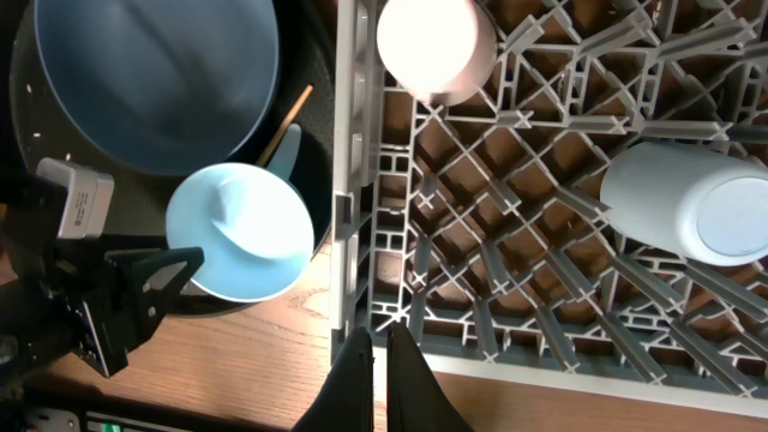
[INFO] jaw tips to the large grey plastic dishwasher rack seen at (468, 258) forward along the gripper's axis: 21.5 cm
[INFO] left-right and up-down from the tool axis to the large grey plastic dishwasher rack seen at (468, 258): Right 7.3 cm, down 10.1 cm
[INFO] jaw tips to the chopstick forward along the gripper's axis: 26.3 cm
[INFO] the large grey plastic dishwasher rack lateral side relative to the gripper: Right
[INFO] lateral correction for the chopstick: Left
